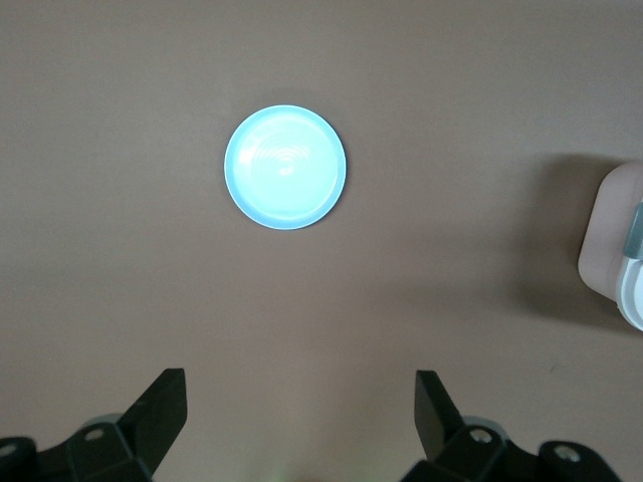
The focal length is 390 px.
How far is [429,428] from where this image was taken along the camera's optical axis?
0.431 ft

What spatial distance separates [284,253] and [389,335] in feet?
0.712

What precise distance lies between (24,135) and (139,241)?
24.6 centimetres

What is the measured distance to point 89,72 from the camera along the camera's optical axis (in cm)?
59.7

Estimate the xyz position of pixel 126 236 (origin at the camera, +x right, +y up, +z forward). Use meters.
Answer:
(-0.326, 0.015, 0.636)

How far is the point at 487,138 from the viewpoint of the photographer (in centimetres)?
57.9

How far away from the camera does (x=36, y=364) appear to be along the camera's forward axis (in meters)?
0.683

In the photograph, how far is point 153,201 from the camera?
62.4 cm

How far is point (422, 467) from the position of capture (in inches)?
3.38

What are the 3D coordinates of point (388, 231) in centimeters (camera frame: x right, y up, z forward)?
(9.9, 2.2, 61.0)

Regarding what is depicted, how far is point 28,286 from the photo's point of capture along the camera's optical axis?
660mm

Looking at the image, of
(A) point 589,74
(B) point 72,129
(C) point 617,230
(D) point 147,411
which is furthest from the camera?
(B) point 72,129

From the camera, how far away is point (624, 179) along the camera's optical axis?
20.03 inches

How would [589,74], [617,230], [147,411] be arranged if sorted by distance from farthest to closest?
[589,74], [617,230], [147,411]

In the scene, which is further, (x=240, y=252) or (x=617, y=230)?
(x=240, y=252)

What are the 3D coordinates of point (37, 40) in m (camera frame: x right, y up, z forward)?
(-0.441, 0.314, 0.594)

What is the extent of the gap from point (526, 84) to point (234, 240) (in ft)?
1.637

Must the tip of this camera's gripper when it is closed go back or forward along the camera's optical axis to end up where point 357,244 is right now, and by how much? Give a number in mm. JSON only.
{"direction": "forward", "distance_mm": 452}

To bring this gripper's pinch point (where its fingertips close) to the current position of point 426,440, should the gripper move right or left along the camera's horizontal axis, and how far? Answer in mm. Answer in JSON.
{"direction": "right", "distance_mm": 45}

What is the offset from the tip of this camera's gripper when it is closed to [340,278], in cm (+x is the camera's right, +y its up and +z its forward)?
(3.5, 0.9, 46.2)

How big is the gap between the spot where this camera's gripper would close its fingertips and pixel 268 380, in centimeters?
53.2

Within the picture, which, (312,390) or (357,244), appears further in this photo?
(312,390)

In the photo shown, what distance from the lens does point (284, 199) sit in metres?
0.606

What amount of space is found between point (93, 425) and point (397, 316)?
557 millimetres

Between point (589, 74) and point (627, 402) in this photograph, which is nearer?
point (589, 74)

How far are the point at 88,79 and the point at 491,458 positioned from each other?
0.718 metres

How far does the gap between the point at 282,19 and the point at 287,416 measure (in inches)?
25.03
